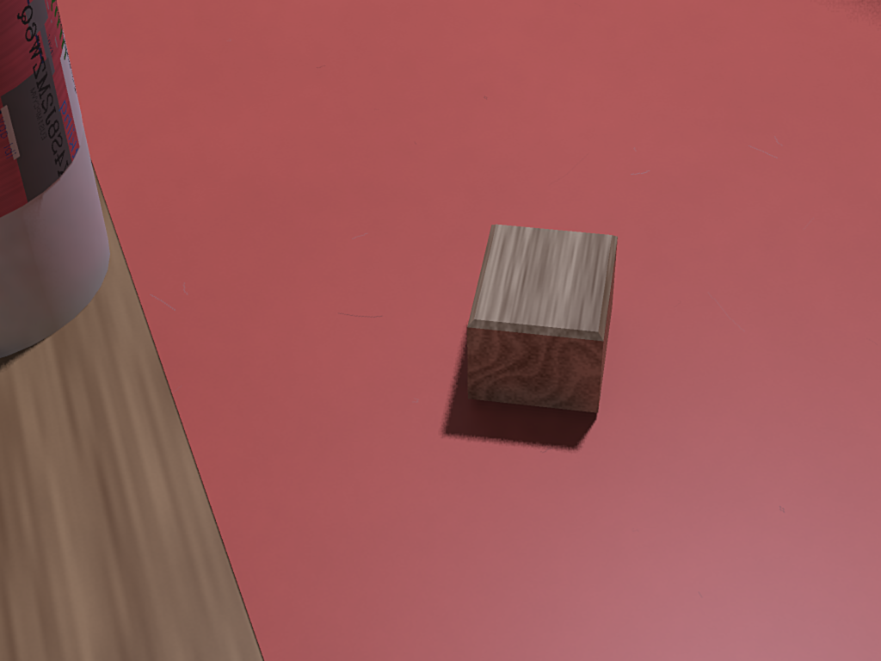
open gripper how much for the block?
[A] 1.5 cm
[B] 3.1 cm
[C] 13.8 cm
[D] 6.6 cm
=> B
